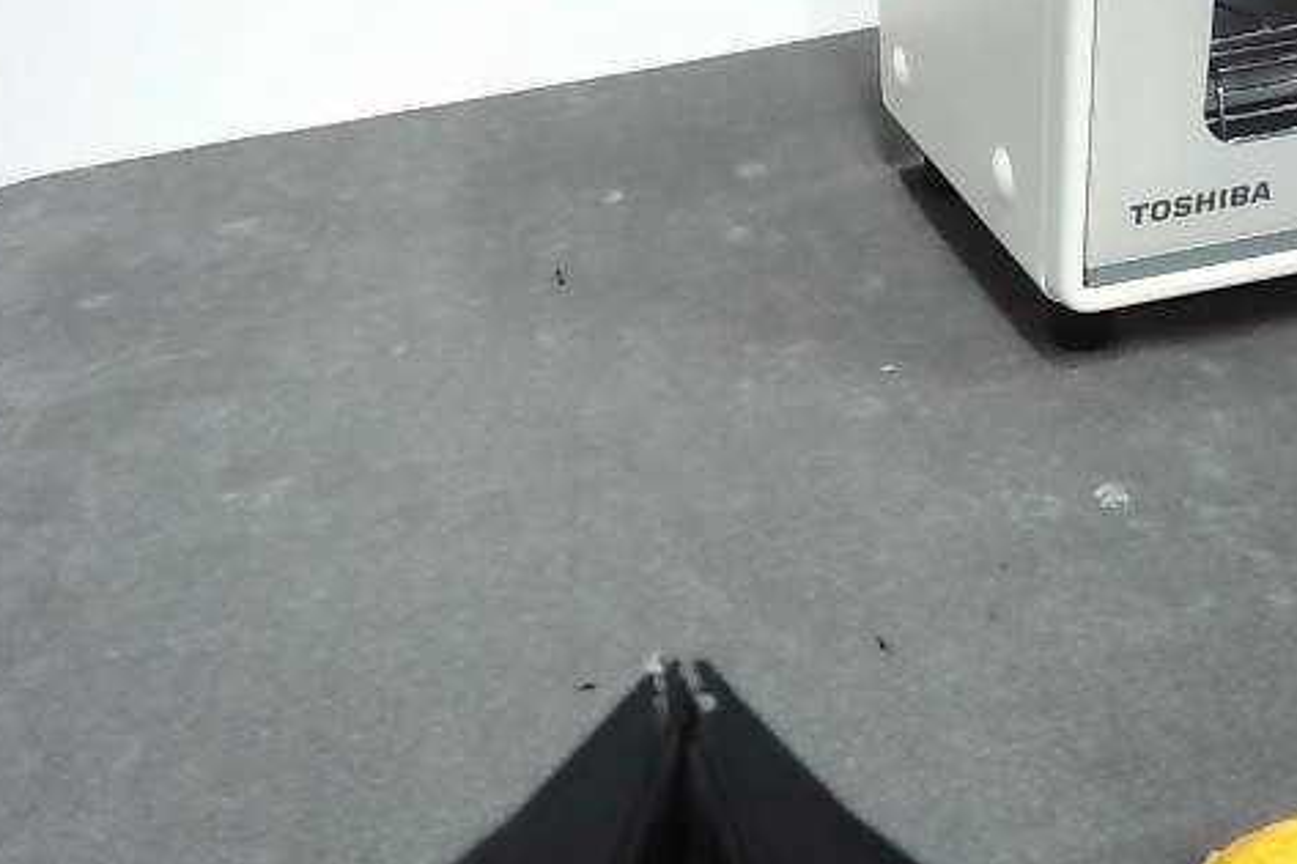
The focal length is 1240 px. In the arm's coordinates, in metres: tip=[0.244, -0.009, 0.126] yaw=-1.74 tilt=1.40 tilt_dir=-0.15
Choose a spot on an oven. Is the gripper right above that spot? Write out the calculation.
Oven: pixel (1213, 39)
Spot straight below the gripper: below the picture
Error right in the picture ≈ 0.143 m
Error up in the picture ≈ 0.251 m
Picture right, in the arm's axes = (cos(yaw), sin(yaw)) = (cos(-1.74), sin(-1.74)) = (-0.168, -0.986)
Picture up, in the arm's axes = (-sin(yaw), cos(yaw)) = (0.986, -0.168)
Move = error right × picture right + error up × picture up = 0.143 × (-0.168, -0.986) + 0.251 × (0.986, -0.168) = (0.223, -0.183) m
Goal = tip + move = (0.244, -0.009) + (0.223, -0.183) = (0.467, -0.192) m
Length of the move = √(0.223² + (-0.183)²) = 0.288 m
Lined up (within 0.02 m)? 0.288 ≥ 0.02, so no
